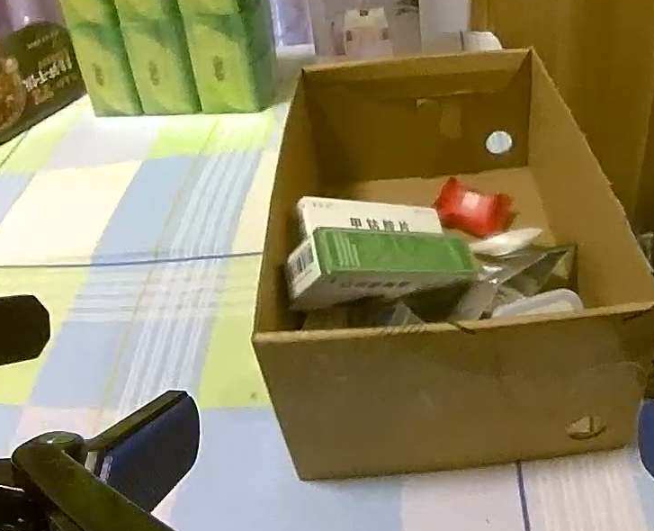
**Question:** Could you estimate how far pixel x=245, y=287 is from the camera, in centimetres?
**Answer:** 58.1cm.

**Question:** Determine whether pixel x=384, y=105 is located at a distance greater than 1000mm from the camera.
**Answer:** No.

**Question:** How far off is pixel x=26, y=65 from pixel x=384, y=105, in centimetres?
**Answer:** My estimate is 52.5cm.

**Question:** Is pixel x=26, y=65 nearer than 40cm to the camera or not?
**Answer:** No.

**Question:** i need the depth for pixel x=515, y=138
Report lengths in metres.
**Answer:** It's about 0.623m away.

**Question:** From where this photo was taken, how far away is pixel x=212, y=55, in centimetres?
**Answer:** 76.1cm from the camera.

